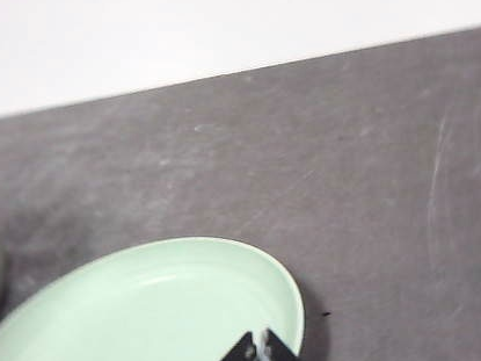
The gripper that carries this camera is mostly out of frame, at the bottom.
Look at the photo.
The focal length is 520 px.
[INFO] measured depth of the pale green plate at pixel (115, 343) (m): 0.33
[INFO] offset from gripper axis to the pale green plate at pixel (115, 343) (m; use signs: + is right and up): -0.09, -0.10
